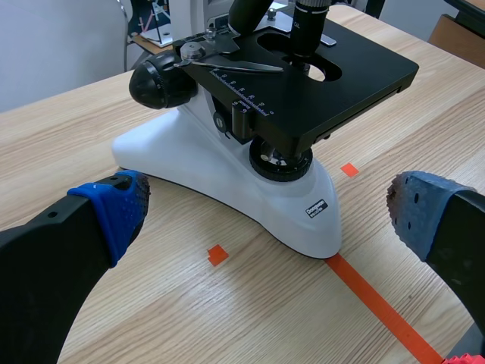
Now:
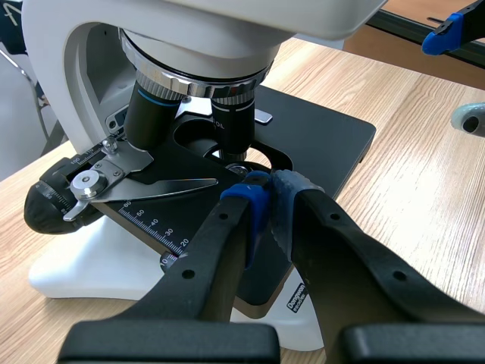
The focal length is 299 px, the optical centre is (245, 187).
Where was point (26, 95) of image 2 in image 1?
[118, 31]
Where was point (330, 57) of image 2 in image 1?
[407, 43]
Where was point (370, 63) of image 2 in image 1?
[447, 56]
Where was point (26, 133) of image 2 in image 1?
[110, 65]
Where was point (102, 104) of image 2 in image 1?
[210, 5]
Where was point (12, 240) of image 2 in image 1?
[100, 124]
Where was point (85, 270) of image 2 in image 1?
[155, 149]
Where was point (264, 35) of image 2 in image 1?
out of view
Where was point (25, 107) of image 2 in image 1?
[115, 41]
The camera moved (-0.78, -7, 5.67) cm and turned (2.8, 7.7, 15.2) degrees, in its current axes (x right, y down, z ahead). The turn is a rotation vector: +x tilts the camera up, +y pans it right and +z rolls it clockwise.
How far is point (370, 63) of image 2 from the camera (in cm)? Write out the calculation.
Same point in image 1: (447, 56)
Lens distortion: small
With the camera's turn undone = (447, 56) rotated by (-2.8, -7.7, -15.2) degrees = (355, 42)
Parallax in y = 42 - 63 = -21 px
Pixels from centre = 42 - 187 = -145 px
Depth = (focal length · move down - pixels from centre · move ahead) / parallax = (299 · (-7) - (-145) · 5.67) / (-21) = (-2093 - (-822.15)) / (-21) = -1270.85 / (-21) = 60.5 cm
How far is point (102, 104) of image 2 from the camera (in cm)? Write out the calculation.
Same point in image 1: (210, 5)
Lens distortion: small
With the camera's turn undone = (210, 5) rotated by (-2.8, -7.7, -15.2) degrees = (125, 39)
Parallax in y = 39 - 104 = -65 px
Pixels from centre = 39 - 187 = -148 px
Depth = (focal length · move down - pixels from centre · move ahead) / parallax = (299 · (-7) - (-148) · 5.67) / (-65) = (-2093 - (-839.16)) / (-65) = -1253.84 / (-65) = 19.3 cm
